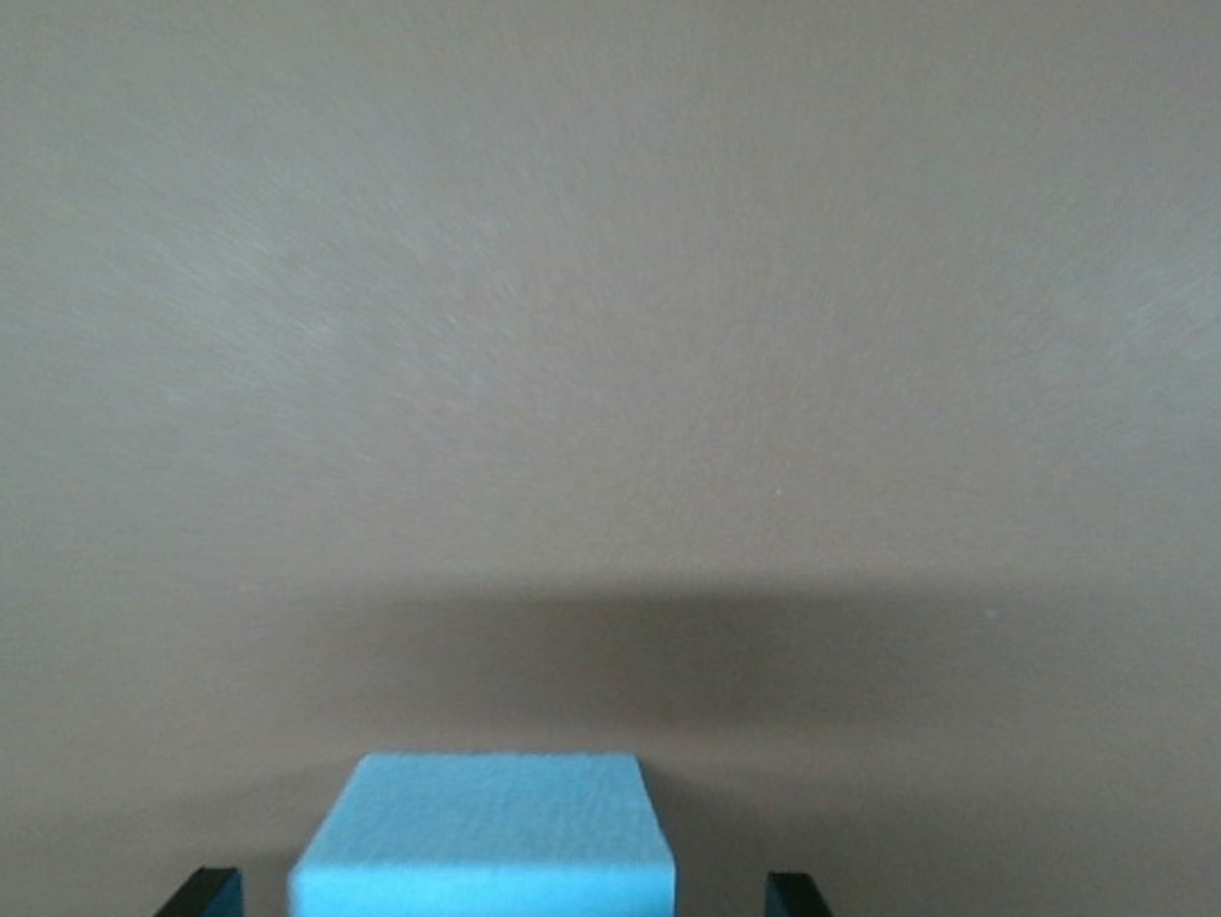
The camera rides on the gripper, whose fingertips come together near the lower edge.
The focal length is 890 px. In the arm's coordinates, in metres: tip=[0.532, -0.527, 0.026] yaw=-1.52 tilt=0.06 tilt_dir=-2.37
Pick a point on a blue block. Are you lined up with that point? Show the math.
Blue block: pixel (481, 897)
Where the gripper would land: (507, 889)
Offset right in the image: about -0.003 m
Offset up in the image: about 0.012 m
Image right, in the arm's axes = (cos(yaw), sin(yaw)) = (cos(-1.52), sin(-1.52)) = (0.051, -0.999)
Image up, in the arm's axes = (-sin(yaw), cos(yaw)) = (0.999, 0.051)
Move = offset right * image right + offset up * image up = -0.003 * (0.051, -0.999) + 0.012 * (0.999, 0.051) = (0.012, 0.004) m
New position = tip + move = (0.532, -0.527) + (0.012, 0.004) = (0.544, -0.523) m
Distance to move = sqrt(0.012^2 + 0.004^2) = 0.013 m
Lined up (within 0.02 m)? 0.013 < 0.02, so yes
